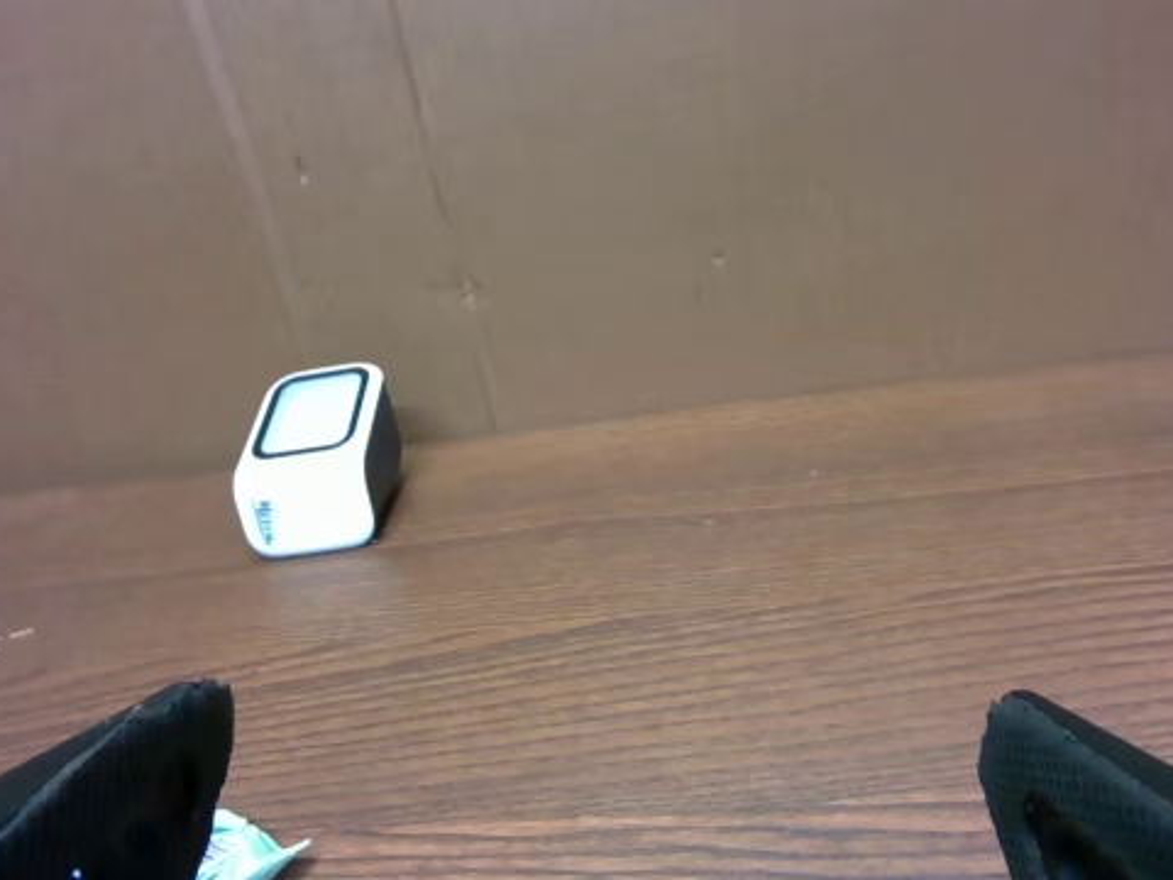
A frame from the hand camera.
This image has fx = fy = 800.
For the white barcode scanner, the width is 109 mm.
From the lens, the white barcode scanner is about 505 mm away.
